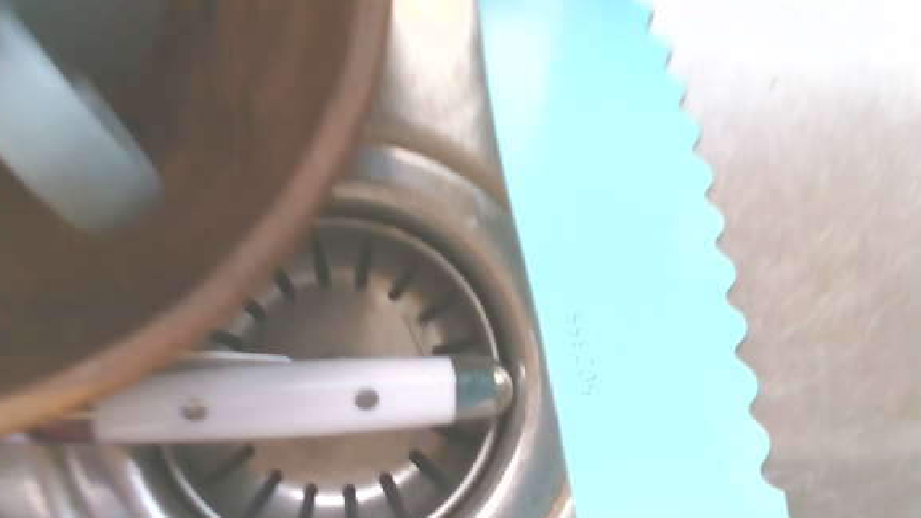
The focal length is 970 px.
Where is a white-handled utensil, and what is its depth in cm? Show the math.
Pixel: (289, 396)
Opposite edges: (271, 355), (273, 440)
Size in pixels = sqrt((273 - 271)^2 + (440 - 355)^2) = 85 px
Real size: about 1.7 cm
Distance from the camera = focal length * real size / size in pixels = 970 * 1.7 / 85 = 19.4 cm
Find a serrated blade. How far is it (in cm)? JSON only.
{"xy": [624, 284], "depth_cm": 20.8}
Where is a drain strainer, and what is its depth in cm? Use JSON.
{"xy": [328, 465], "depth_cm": 22.1}
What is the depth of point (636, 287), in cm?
20.7
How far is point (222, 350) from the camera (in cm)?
22.0
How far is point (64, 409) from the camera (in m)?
0.153
